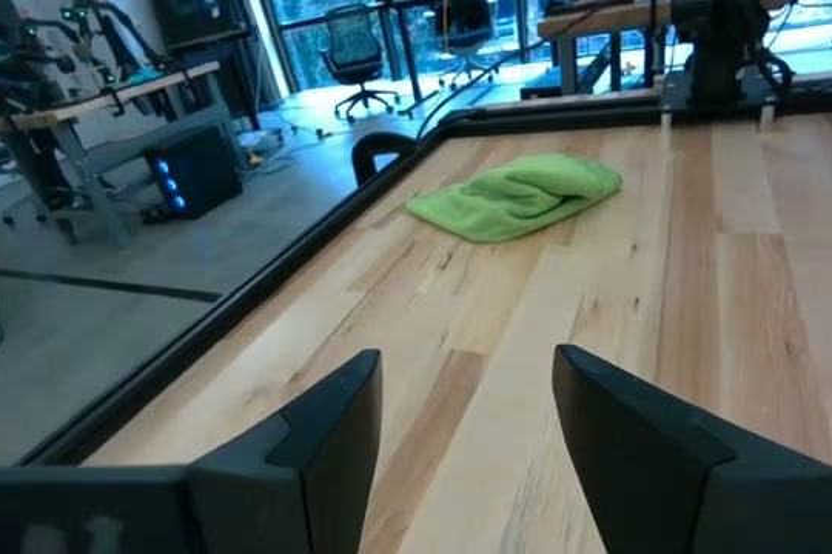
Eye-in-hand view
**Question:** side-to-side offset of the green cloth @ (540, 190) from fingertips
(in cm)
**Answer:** Right by 9.8 cm.

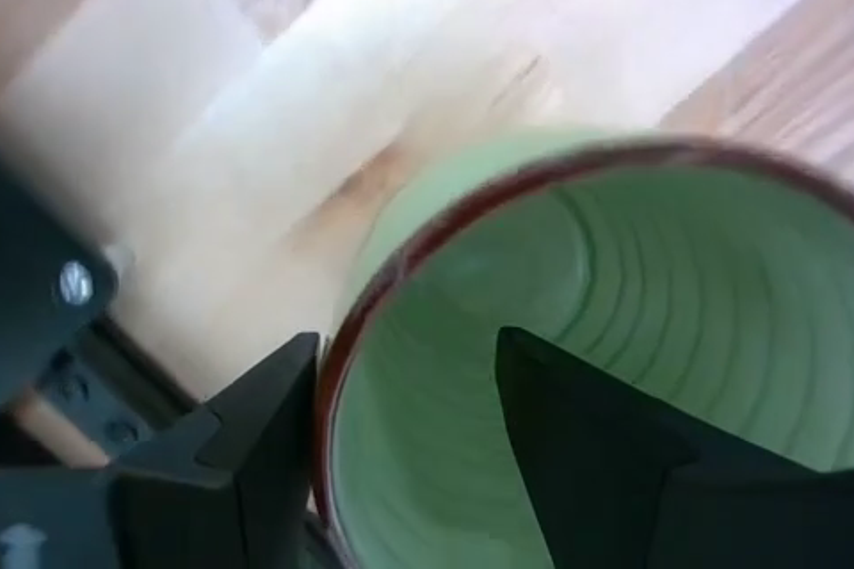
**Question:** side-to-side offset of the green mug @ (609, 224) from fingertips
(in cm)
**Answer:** Right by 6.2 cm.

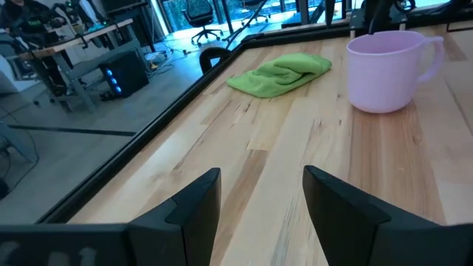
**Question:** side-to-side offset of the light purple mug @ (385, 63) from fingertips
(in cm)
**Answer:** Right by 16.2 cm.

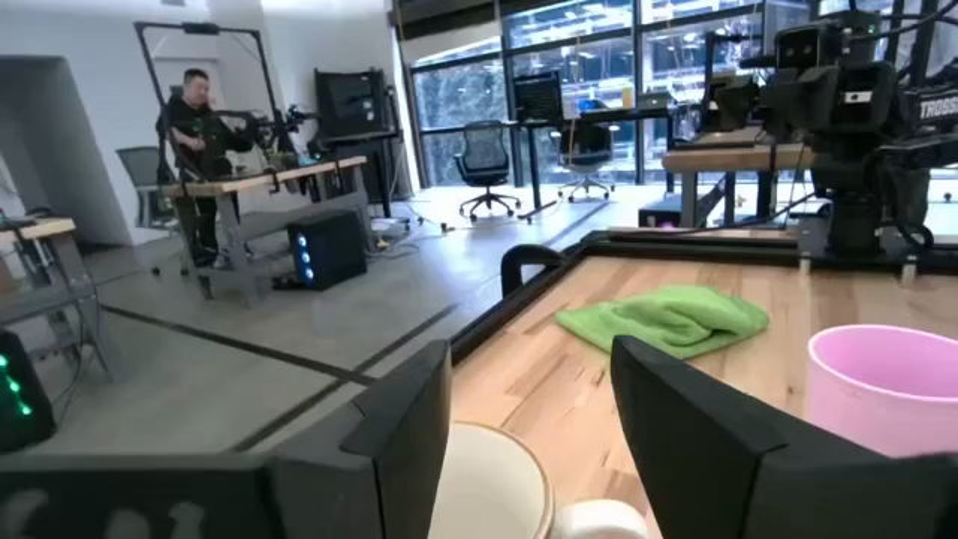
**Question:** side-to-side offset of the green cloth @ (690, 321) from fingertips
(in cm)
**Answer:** Right by 18.8 cm.

